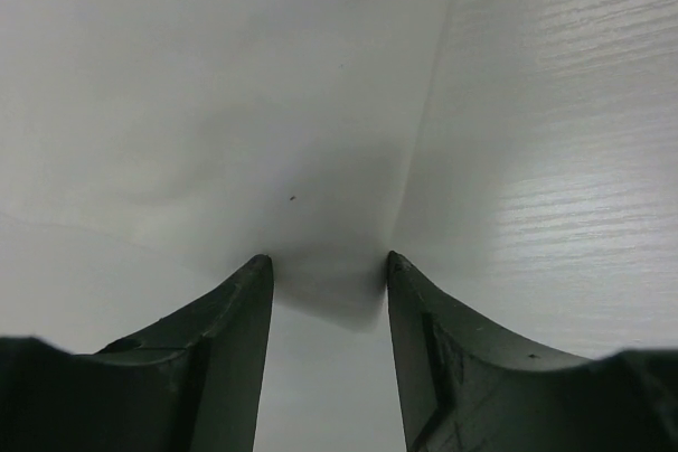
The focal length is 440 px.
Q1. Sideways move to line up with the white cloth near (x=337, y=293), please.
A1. 4 millimeters to the right

